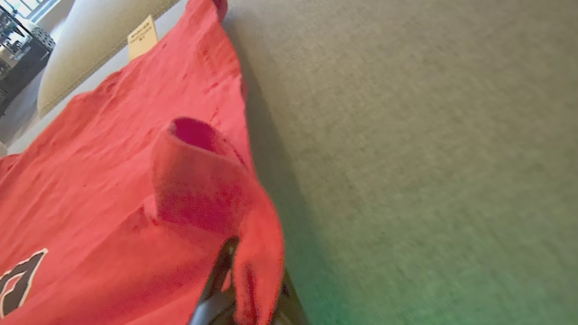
Prompt: Which is the more faraway one, the surface at 556,301 or the surface at 259,94?
Response: The surface at 259,94.

Prompt: Which is the more faraway one, the surface at 219,10 or the surface at 252,116?
Response: The surface at 219,10.

Prompt: Which is the more faraway one, the surface at 547,237 or the surface at 298,176?
Response: The surface at 298,176.

Prompt: Compute the depth of the surface at 504,130 in camera coordinates. Measure in inches.
Response: 4 in.

Prompt: How far is the surface at 259,94 from the surface at 547,237? Measure in inches.
Response: 5 in.

